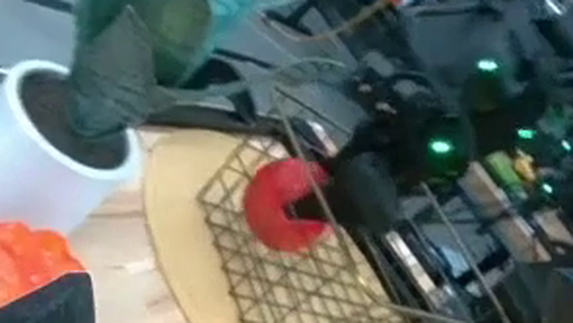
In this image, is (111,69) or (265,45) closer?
(111,69)

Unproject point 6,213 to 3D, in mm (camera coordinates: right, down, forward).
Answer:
(-168, 31, 369)

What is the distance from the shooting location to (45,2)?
2.417m

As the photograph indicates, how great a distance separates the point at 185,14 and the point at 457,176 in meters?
0.276

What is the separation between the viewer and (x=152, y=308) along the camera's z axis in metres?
0.439

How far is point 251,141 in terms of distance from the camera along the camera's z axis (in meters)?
0.753

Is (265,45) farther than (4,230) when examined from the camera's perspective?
Yes

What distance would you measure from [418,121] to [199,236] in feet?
0.683

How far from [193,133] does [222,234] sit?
13.5 cm

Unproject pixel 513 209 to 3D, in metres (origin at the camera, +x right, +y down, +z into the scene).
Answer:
(0.714, 0.152, 2.005)

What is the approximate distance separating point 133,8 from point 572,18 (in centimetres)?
32.9

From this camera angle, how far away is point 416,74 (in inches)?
17.98

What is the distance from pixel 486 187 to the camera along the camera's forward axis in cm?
202.9

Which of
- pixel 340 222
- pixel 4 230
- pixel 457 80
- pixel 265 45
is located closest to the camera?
pixel 4 230

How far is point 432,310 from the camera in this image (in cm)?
80.4

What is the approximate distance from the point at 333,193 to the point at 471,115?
119 millimetres

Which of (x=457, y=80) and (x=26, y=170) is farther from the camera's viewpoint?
(x=457, y=80)

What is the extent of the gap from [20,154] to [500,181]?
1934mm

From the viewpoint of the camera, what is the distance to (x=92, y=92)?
0.350m

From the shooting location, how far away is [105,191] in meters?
0.386

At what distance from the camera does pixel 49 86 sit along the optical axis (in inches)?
15.14

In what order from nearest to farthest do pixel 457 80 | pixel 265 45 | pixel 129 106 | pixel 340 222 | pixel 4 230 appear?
pixel 4 230
pixel 129 106
pixel 457 80
pixel 340 222
pixel 265 45

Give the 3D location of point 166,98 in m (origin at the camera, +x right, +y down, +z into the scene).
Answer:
(-0.067, -0.034, 0.346)
